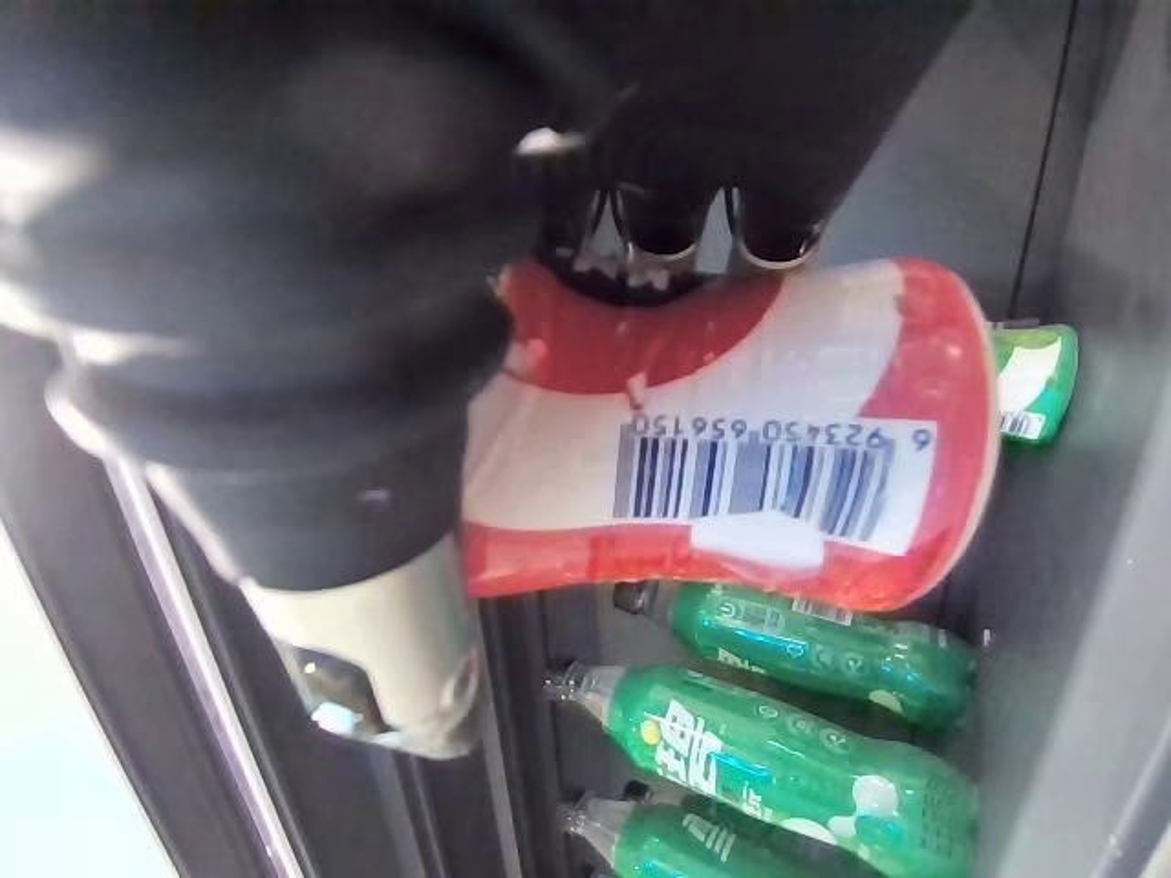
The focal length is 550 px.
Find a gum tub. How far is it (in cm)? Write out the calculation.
Location: (730, 458)
Opposite edges: (731, 278), (731, 578)
Size in pixels = 578 - 278 = 300 px
Physical size ≈ 4.9 cm
Distance from the camera = focal length × physical size / size in pixels = 550 × 4.9 / 300 = 9.0 cm
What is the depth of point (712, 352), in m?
0.087
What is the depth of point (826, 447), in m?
0.082
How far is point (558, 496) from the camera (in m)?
0.088
